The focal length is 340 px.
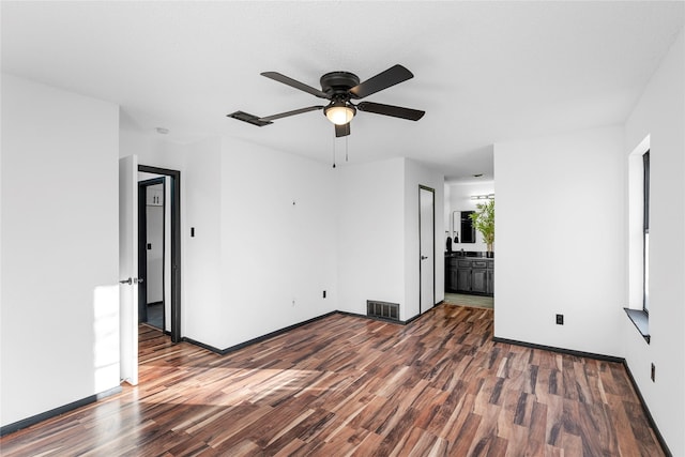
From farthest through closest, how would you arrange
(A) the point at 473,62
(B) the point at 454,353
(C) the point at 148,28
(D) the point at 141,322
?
(D) the point at 141,322
(B) the point at 454,353
(A) the point at 473,62
(C) the point at 148,28

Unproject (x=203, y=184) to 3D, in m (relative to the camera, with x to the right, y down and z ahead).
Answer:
(-1.67, -0.53, 4.10)

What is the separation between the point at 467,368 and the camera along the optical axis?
344 centimetres

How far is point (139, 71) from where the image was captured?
2.36m

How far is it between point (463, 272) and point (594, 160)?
419 centimetres

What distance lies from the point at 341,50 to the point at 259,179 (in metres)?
2.57

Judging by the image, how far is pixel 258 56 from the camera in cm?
216

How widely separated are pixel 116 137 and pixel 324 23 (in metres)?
2.24

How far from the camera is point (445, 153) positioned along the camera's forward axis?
4.80m

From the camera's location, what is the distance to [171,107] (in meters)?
3.04

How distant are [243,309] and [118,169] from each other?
6.70 ft

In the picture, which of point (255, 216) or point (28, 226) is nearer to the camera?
point (28, 226)

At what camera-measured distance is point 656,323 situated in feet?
7.60

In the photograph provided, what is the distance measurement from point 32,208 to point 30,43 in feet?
3.76

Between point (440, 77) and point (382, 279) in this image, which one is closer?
point (440, 77)

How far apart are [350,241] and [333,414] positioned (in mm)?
3298

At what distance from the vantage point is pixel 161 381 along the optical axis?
3189 millimetres

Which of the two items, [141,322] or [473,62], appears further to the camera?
[141,322]

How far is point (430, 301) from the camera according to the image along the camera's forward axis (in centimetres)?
598

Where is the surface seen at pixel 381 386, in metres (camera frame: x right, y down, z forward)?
(0.35, 1.43, 3.05)

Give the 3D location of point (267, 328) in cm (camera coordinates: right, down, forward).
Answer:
(-99, 130, 444)

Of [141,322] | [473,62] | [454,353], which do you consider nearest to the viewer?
[473,62]

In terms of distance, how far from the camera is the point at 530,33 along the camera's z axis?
192 cm
